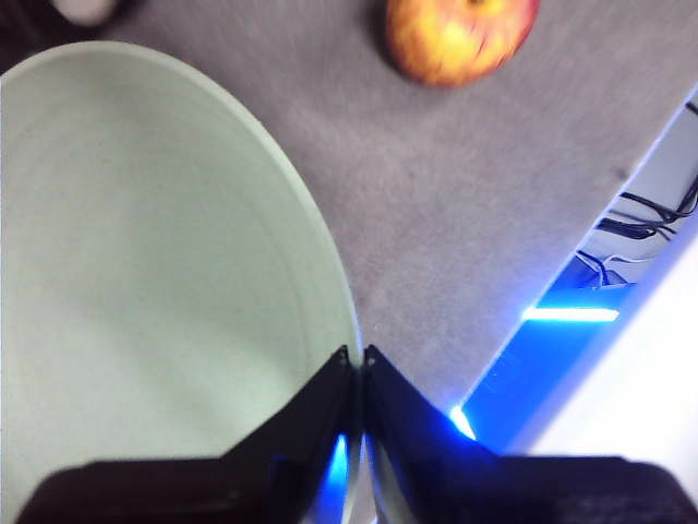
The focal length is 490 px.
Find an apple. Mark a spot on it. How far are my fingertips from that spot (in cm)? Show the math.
Where the fingertips would meet: at (356, 362), depth ≈ 13.3 cm
Apple: at (447, 43), depth ≈ 24.2 cm
Forward = object depth - fingertip depth = 24.2 - 13.3 = 10.9 cm
Right of the fingertips ≈ 4.4 cm
Down from the fingertips ≈ -13.4 cm
Straight-line distance = √(forward² + right² + down²) = √(10.9² + 4.4² + (-13.4)²) = 17.8 cm
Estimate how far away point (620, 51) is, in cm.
29.4
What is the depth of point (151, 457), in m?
0.182
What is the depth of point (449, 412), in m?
0.281
